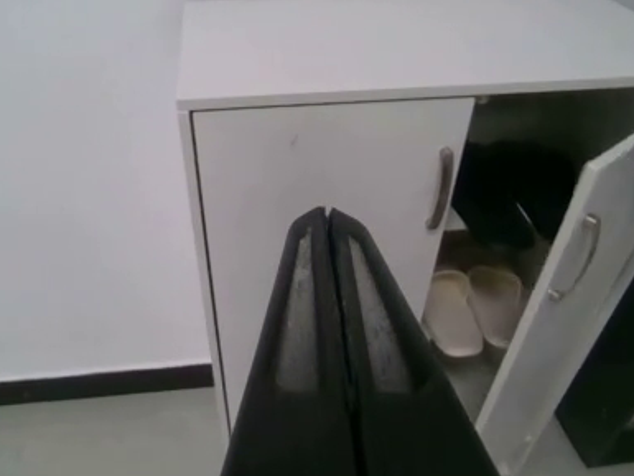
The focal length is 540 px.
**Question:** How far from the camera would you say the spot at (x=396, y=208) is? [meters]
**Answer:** 0.598

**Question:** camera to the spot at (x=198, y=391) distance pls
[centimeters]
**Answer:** 122.1

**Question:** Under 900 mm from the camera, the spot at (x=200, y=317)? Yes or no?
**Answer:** No

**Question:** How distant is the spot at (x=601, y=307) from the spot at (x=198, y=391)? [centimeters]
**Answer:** 84.4

